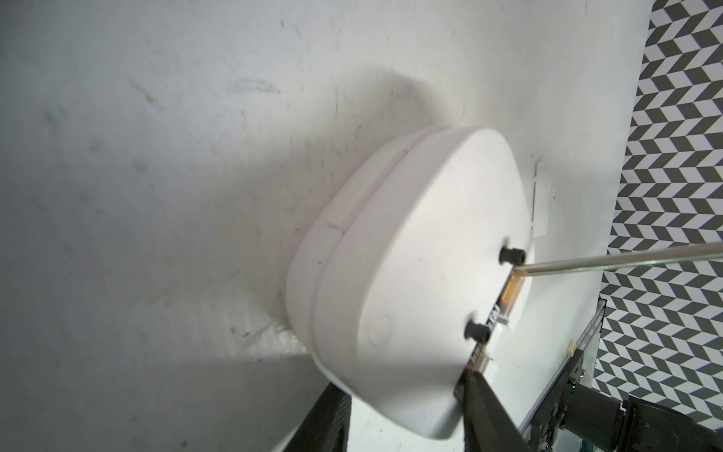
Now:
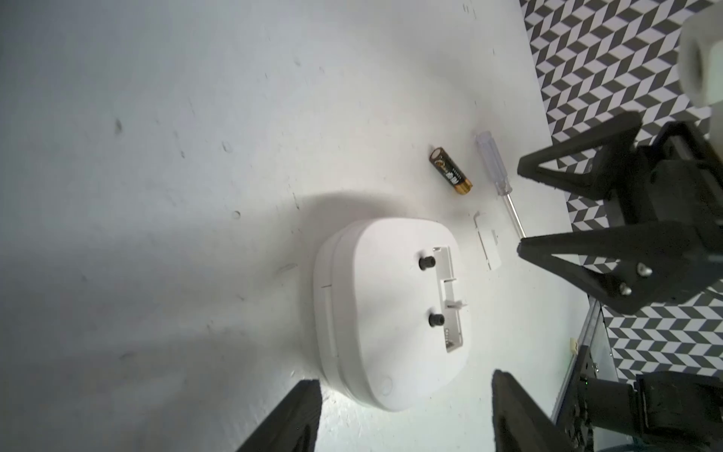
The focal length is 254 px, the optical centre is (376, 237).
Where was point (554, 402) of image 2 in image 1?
[537, 397]
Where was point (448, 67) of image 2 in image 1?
out of view
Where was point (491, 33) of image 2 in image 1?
out of view
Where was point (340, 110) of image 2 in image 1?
out of view
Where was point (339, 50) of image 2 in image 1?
out of view
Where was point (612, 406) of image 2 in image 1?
[597, 418]
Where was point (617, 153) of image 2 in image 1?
out of view
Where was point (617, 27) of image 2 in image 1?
out of view
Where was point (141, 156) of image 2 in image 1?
out of view
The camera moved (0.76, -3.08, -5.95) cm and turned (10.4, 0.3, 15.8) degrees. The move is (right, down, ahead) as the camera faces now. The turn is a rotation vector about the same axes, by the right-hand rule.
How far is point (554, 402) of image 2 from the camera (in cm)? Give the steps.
Same point in image 1: (537, 397)
Lens distortion: small, but non-square pixels can throw off triangulation
Depth ~ 34.2 cm
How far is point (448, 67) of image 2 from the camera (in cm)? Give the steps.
Same point in image 1: out of view, so can't triangulate
Depth ~ 28.2 cm
